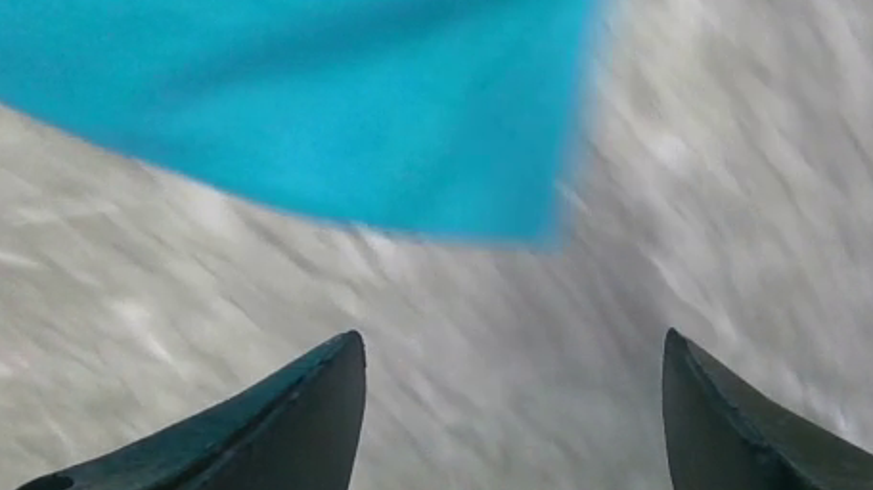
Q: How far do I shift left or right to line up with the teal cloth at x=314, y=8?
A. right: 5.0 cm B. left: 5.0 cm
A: B
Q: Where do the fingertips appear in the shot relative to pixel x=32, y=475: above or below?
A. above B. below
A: A
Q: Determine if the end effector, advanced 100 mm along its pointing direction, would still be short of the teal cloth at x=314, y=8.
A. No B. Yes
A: A
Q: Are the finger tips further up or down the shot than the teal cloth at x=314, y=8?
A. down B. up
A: A
